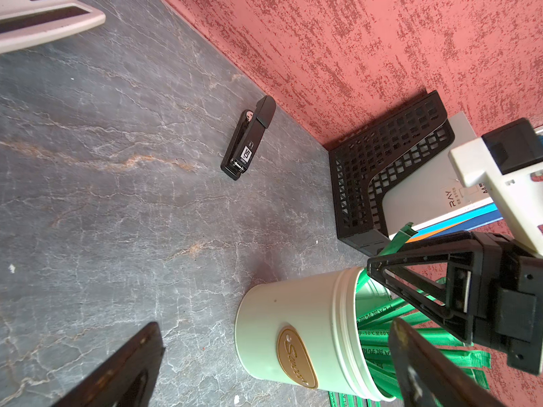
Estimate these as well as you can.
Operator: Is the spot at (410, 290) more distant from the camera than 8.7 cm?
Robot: Yes
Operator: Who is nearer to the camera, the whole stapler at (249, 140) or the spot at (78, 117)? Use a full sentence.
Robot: Of the whole stapler at (249, 140) and the spot at (78, 117), the one in front from the camera's view is the spot at (78, 117).
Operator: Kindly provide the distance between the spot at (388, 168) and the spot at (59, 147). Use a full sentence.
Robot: The spot at (59, 147) lies at a distance from the spot at (388, 168) of about 62.9 cm.
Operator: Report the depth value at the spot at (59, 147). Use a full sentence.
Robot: The range from the camera to the spot at (59, 147) is 20.7 cm.
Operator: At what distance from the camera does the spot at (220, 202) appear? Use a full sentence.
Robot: The camera is separated from the spot at (220, 202) by 32.1 cm.
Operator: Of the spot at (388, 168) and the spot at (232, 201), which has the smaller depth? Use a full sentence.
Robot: Looking at the spot at (388, 168) and the spot at (232, 201), the camera sits closer to the spot at (232, 201).
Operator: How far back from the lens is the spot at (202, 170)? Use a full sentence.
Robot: The camera is separated from the spot at (202, 170) by 31.4 cm.
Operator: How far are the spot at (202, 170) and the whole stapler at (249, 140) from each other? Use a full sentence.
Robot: The actual distance between the spot at (202, 170) and the whole stapler at (249, 140) is close to 8.3 cm.
